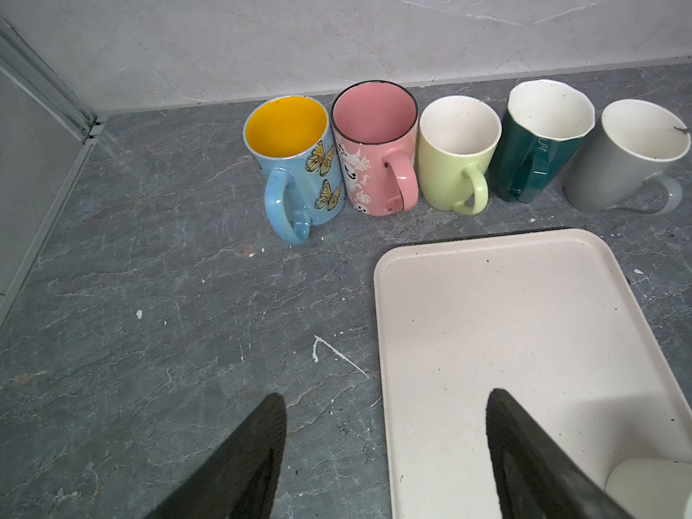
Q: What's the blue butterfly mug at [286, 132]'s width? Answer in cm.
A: Around 7.2 cm across.
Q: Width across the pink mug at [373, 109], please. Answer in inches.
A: Best guess: 3.1 in.
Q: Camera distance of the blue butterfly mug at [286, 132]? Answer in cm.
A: It's roughly 32.3 cm from the lens.
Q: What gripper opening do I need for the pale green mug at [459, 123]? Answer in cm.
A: I'd put it at 7.2 cm.
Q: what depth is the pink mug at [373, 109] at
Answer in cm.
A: It's roughly 32.0 cm from the lens.
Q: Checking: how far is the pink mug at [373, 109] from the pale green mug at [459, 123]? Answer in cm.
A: Best guess: 9.9 cm.
